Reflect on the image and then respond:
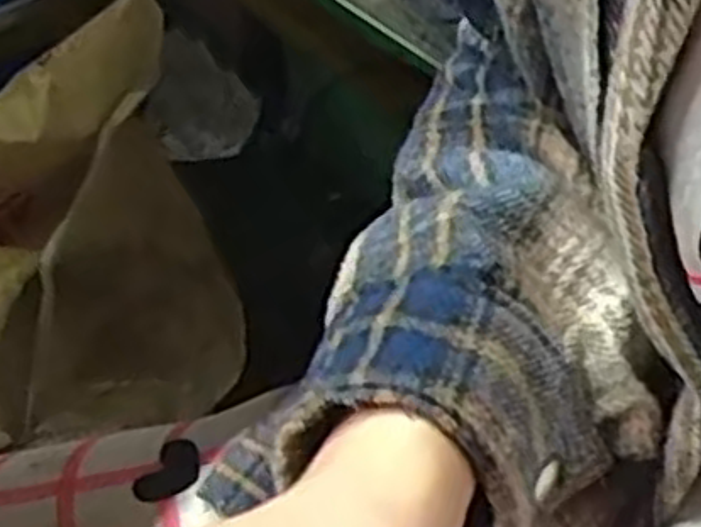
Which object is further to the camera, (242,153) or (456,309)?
(242,153)

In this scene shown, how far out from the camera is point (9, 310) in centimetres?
84.4

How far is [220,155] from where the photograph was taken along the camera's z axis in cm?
141.5

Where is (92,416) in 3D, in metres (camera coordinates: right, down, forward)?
(-0.239, 0.141, 0.966)

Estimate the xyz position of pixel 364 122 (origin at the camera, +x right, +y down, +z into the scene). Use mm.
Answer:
(15, -151, 1125)

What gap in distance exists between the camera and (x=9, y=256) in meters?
0.881

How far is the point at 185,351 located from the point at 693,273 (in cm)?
80.2

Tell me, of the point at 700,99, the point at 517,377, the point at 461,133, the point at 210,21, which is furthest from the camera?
the point at 210,21

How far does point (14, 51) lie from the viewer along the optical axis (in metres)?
1.078

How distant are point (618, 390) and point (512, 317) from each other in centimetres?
4.0

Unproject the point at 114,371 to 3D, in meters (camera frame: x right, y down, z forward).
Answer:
(-0.219, 0.101, 0.968)

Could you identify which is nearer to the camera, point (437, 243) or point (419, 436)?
point (419, 436)

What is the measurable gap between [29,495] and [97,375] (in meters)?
0.490

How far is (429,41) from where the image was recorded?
42.37 inches

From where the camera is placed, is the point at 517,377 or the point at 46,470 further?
the point at 46,470

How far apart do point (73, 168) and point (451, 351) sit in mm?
716

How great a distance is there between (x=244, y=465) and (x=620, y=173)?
24.7cm

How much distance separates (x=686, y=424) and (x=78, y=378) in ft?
2.451

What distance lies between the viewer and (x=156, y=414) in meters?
1.005

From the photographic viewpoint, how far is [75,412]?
0.954 metres

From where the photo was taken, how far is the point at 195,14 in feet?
4.293

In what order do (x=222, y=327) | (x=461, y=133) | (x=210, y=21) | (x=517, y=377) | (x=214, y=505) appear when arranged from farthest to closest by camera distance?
(x=210, y=21) > (x=222, y=327) > (x=214, y=505) > (x=461, y=133) > (x=517, y=377)

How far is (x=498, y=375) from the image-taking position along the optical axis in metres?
0.259
